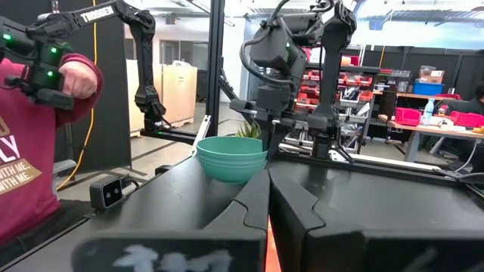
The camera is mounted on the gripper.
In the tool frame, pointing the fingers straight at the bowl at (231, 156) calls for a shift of 1.2 inches left and 4.7 inches down.
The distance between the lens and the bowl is 16.3 inches.
